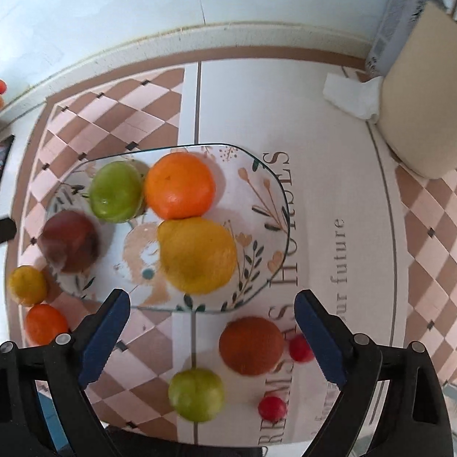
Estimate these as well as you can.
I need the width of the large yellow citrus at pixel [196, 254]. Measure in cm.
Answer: ~5.7 cm.
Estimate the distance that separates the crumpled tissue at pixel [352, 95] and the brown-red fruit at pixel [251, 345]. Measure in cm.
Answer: ~32.0 cm.
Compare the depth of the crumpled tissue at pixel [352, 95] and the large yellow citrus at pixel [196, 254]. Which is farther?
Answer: The crumpled tissue.
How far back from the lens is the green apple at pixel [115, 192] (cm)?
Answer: ~18.6 cm.
